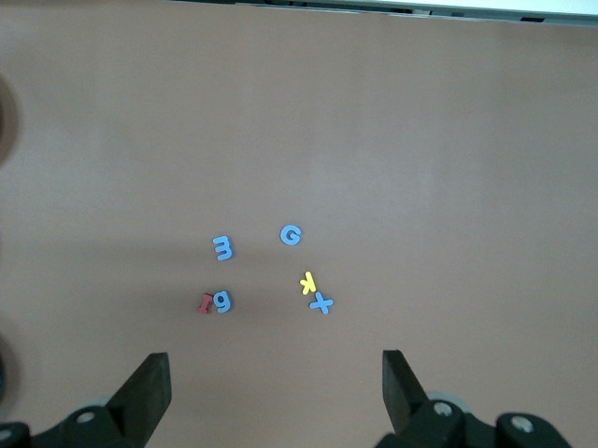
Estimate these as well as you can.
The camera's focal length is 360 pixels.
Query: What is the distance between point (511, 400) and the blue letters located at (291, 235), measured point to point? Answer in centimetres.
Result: The straight-line distance between point (511, 400) and the blue letters located at (291, 235) is 45.4 cm.
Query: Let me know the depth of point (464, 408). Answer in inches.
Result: Looking through the camera, point (464, 408) is about 23.2 in away.
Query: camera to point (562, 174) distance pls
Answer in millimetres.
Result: From where the picture was taken, point (562, 174) is about 578 mm away.
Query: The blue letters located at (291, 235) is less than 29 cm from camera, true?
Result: No
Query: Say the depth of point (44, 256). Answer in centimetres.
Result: Seen from the camera, point (44, 256) lies at a depth of 58.7 cm.
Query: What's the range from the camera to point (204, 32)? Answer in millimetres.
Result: The distance between the lens and point (204, 32) is 576 mm.
